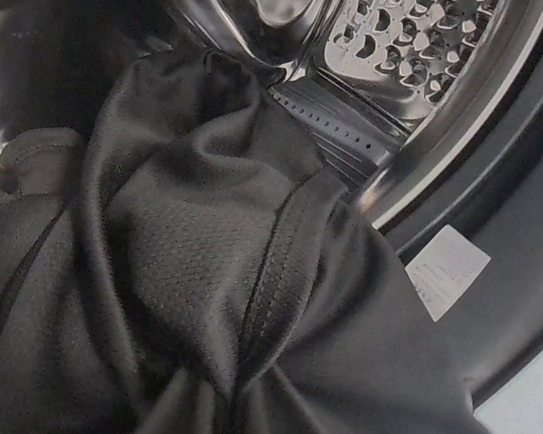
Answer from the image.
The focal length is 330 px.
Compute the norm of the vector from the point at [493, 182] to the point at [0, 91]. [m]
0.328 m
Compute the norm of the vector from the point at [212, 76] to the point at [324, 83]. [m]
0.206 m
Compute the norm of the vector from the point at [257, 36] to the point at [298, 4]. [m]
0.056 m
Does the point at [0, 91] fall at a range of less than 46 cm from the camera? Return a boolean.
true
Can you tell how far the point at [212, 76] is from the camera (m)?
0.128 m
